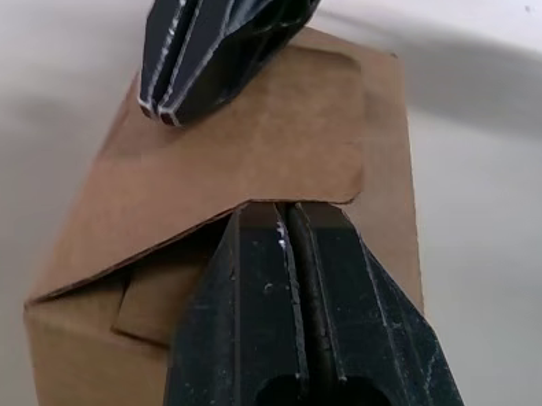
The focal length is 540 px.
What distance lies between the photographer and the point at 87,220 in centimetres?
9.3

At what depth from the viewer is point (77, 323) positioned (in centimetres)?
8.5

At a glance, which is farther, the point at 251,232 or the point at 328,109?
the point at 328,109

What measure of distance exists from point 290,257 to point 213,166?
3.4 cm

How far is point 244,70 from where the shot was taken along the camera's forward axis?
4.45 inches

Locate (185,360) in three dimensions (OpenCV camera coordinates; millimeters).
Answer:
(-10, 18, 61)

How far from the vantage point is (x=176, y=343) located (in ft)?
0.206

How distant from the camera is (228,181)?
0.100 meters

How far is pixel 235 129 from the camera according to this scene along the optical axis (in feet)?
0.352

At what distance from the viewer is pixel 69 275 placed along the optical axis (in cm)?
8.7

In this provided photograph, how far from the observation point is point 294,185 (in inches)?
4.03

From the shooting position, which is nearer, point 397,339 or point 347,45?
point 397,339

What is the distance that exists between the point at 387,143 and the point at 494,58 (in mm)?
222

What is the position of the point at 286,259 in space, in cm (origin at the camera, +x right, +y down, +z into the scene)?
(0.2, 0.7, 7.2)

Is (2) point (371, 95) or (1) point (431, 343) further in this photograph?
(2) point (371, 95)

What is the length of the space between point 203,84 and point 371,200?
0.132 ft

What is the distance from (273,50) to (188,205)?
0.044 metres

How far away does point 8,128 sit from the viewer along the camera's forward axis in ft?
0.602

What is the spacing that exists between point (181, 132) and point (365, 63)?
2.04 inches

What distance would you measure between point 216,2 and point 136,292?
5.6 cm

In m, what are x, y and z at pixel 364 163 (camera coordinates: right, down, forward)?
(0.019, -0.008, 0.114)
